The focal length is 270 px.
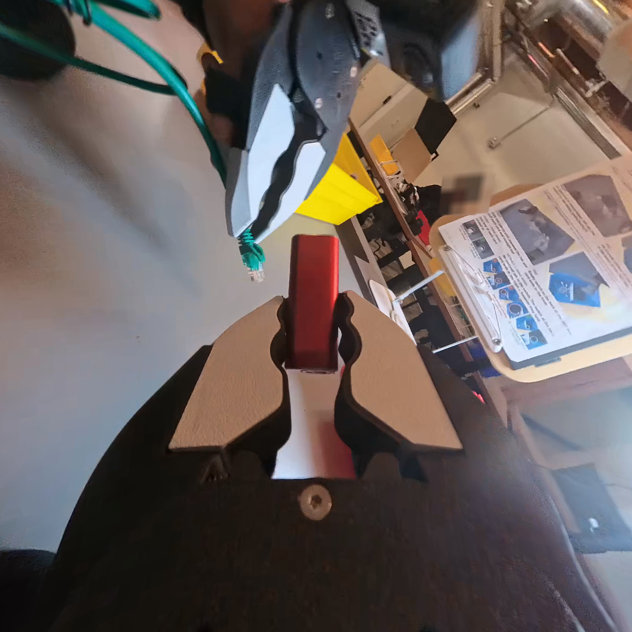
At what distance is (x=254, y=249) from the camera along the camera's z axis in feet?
0.651

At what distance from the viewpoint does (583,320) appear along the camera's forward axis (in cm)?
43.3

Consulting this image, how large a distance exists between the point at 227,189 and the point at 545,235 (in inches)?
22.22

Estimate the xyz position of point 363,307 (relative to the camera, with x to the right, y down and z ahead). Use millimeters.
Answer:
(21, -4, 114)

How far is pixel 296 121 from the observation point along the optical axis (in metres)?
0.191

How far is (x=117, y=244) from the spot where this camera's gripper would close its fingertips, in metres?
0.143

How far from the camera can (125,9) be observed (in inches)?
5.83

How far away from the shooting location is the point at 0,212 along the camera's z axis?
0.137m

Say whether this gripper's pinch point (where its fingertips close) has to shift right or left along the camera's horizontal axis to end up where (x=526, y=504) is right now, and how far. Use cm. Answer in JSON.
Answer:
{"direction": "right", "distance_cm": 4.2}

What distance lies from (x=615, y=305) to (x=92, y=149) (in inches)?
27.42

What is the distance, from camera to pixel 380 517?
47mm

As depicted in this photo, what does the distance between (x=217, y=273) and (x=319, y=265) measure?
14.8 centimetres

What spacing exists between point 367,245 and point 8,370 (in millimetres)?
693

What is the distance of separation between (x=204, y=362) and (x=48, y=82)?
0.262 metres

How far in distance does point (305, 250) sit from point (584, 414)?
2.959m

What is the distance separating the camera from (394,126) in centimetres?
475.7

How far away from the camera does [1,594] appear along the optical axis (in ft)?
0.271

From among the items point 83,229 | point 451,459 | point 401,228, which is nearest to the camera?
point 451,459

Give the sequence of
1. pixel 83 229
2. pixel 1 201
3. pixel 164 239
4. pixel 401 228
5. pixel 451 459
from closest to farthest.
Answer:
pixel 451 459
pixel 1 201
pixel 83 229
pixel 164 239
pixel 401 228

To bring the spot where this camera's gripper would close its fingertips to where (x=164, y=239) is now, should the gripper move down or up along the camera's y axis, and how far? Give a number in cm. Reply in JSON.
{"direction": "up", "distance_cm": 5.2}

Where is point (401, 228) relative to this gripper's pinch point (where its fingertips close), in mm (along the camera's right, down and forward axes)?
(602, -610, 1724)

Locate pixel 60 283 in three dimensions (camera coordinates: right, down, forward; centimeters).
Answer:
(-13.8, -1.8, 14.4)

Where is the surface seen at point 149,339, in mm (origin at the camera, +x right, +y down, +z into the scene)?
(-105, 15, 168)

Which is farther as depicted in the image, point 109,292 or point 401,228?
point 401,228

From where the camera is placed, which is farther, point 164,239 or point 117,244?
point 164,239

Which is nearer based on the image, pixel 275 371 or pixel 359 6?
pixel 275 371

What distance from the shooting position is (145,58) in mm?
133
